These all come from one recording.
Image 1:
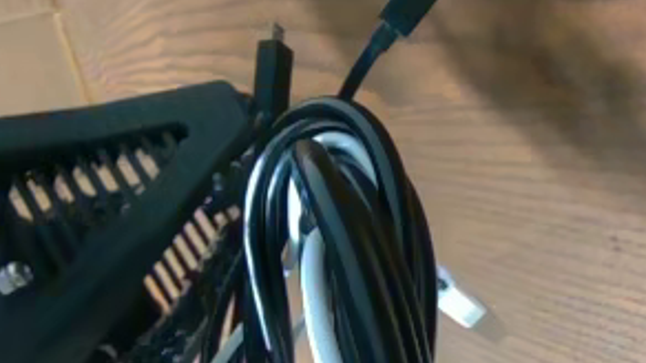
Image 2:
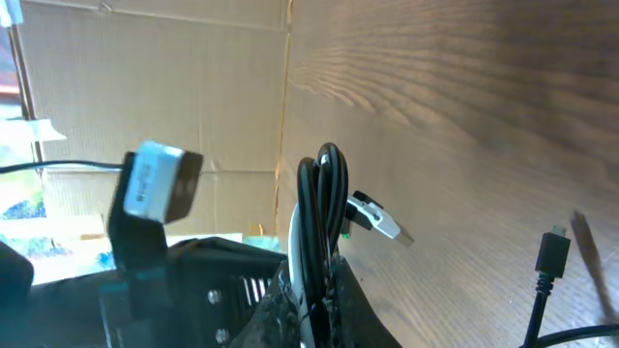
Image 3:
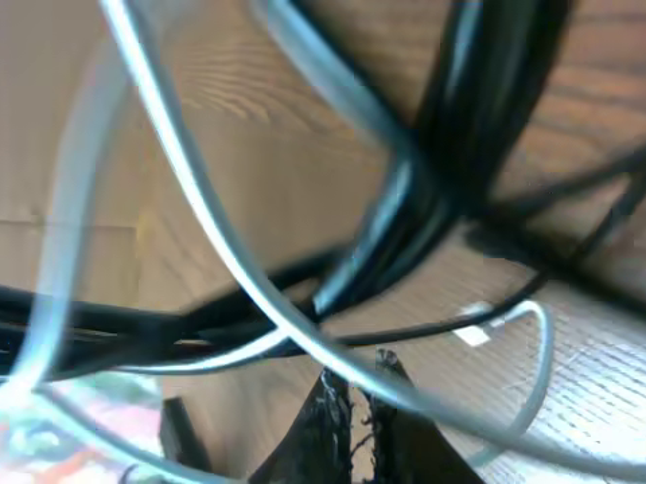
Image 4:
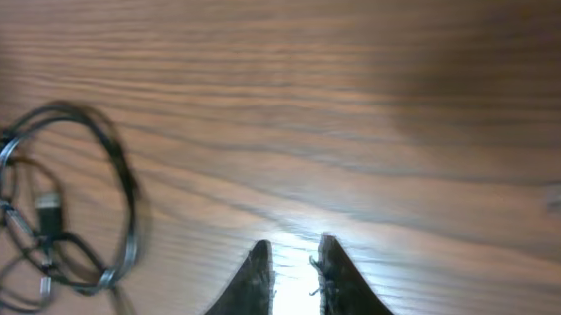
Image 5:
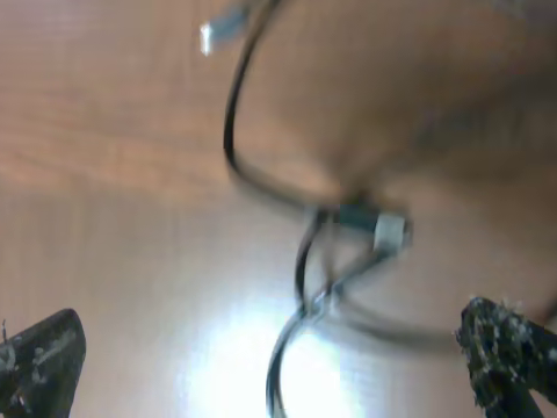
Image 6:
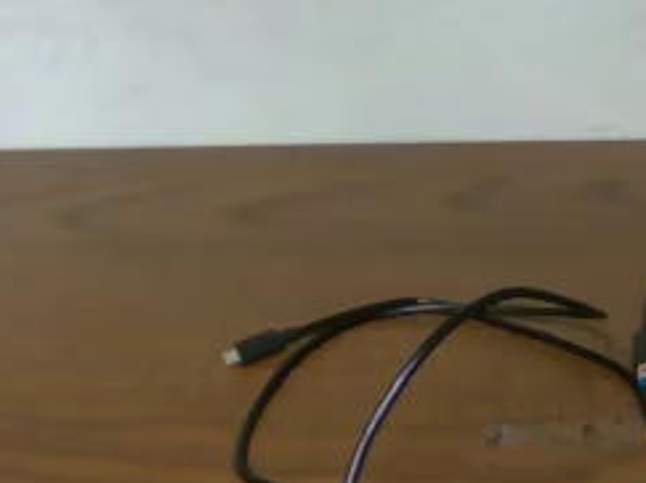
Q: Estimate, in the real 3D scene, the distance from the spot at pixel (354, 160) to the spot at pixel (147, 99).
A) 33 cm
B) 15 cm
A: B) 15 cm
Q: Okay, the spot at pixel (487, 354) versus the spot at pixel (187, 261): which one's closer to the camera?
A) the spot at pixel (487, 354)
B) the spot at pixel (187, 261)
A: A) the spot at pixel (487, 354)
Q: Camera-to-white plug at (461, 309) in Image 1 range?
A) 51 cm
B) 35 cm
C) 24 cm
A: C) 24 cm
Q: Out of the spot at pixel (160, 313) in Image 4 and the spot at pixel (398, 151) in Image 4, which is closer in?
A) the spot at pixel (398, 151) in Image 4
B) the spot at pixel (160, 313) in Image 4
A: A) the spot at pixel (398, 151) in Image 4
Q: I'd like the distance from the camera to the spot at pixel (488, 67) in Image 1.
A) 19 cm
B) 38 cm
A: A) 19 cm
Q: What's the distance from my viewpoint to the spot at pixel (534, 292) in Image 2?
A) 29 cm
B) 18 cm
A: B) 18 cm
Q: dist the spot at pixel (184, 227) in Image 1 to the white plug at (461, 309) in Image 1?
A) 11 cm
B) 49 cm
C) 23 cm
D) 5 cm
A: A) 11 cm
